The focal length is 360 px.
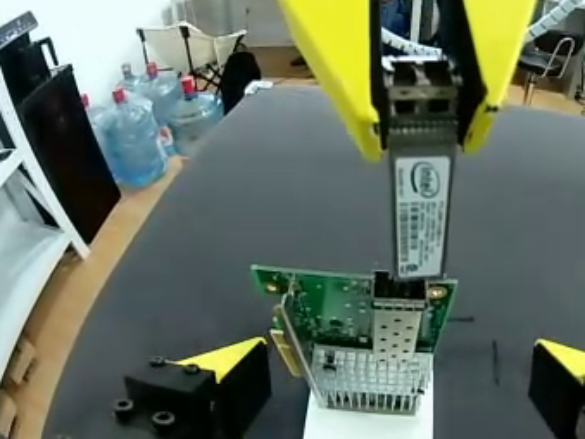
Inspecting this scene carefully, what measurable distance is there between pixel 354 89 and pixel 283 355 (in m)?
0.114

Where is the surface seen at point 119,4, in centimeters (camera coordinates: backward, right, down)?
(-175.7, -115.7, -123.6)

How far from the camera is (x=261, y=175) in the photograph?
405 mm

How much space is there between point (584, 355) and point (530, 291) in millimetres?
209

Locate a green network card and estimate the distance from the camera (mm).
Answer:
(347, 306), 123 mm

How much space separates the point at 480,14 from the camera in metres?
0.076

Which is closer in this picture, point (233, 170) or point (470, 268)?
point (470, 268)

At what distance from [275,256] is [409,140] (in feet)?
0.809

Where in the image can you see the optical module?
(421, 196)

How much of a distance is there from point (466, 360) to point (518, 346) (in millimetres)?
43

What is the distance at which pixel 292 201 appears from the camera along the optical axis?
1.202 feet

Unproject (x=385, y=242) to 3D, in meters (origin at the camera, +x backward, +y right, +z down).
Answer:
(-0.310, 0.081, 0.021)

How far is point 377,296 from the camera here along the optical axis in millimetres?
107

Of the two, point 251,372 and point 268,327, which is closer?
point 251,372

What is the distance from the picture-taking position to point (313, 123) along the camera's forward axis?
0.471 m

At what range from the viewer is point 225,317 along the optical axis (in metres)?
0.282

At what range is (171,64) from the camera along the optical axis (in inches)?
74.03

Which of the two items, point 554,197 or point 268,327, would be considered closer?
point 268,327

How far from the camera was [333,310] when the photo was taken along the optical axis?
12.6 centimetres
